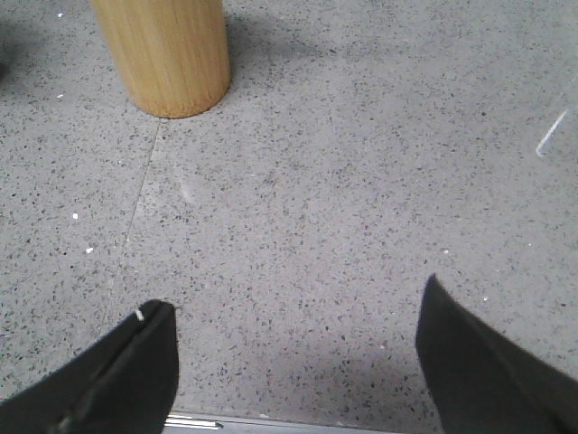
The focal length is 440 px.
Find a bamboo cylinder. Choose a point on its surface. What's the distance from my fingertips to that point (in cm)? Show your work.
Where the fingertips would meet: at (297, 328), depth ~ 11.7 cm
Bamboo cylinder: at (167, 44), depth ~ 27.3 cm
Ahead = object depth - fingertip depth = 27.3 - 11.7 = 15.6 cm
Right of the fingertips ~ -7.5 cm
Down from the fingertips ~ -13.1 cm
Total distance = sqrt(ahead**2 + right**2 + down**2) = sqrt(15.6**2 + (-7.5)**2 + (-13.1)**2) = 21.7 cm
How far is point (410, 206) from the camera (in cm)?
29.5
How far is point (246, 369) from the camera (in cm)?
24.4
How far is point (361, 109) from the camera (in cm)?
33.6
